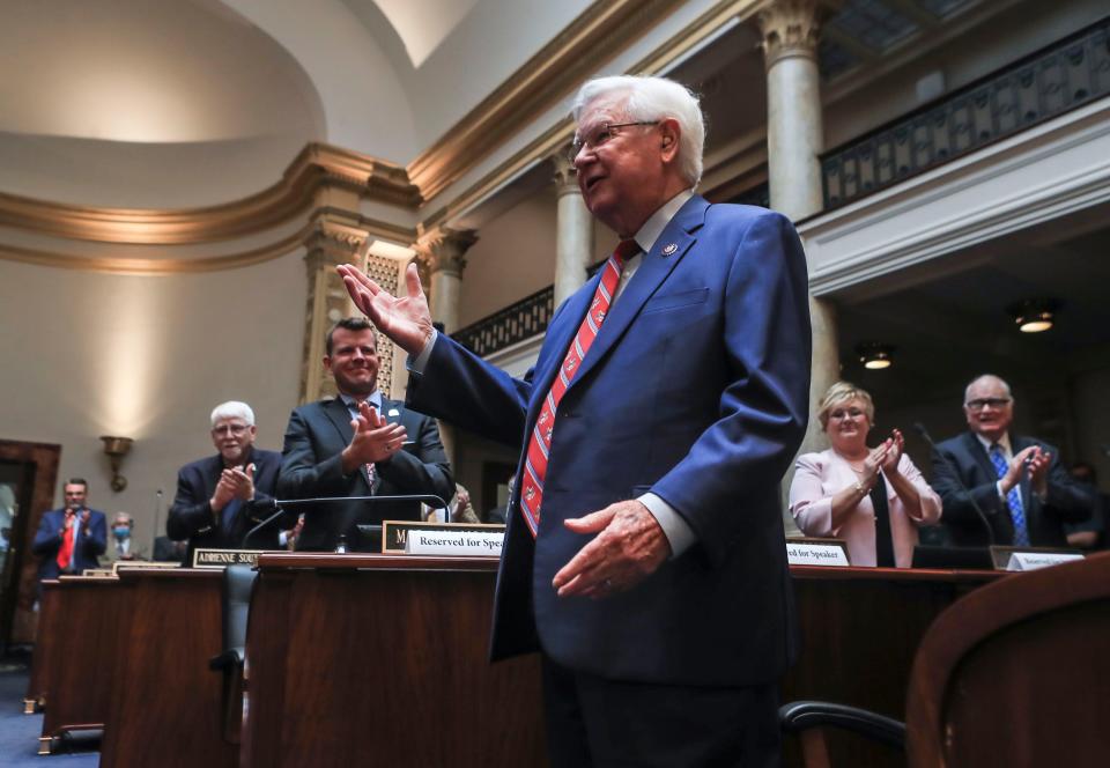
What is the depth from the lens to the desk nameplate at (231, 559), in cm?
289.1
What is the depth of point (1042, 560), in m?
2.344
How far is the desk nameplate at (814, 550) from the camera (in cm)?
226.8
